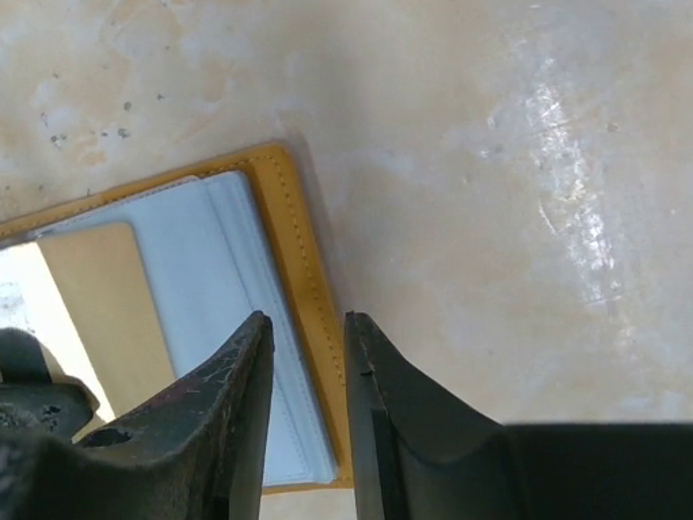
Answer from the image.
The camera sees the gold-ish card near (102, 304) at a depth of 17.3 centimeters.
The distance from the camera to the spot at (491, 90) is 15.1 centimeters.
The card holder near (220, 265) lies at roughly 16.6 centimeters from the camera.
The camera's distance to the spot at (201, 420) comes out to 8.1 centimeters.
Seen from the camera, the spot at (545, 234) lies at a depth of 15.9 centimeters.
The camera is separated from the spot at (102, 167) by 16.7 centimeters.
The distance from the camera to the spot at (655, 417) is 17.0 centimeters.
